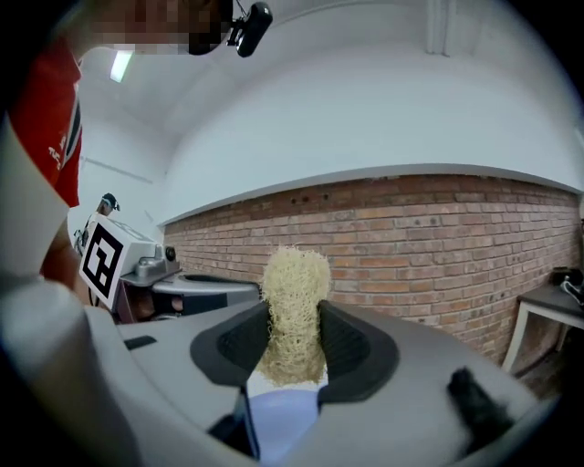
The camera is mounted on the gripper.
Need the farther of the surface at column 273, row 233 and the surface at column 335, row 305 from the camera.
the surface at column 273, row 233

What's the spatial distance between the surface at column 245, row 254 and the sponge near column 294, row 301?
roughly 88.9 cm

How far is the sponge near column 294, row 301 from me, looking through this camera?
roughly 9.6 cm

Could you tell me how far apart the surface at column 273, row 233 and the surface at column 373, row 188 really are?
roughly 62.3 cm

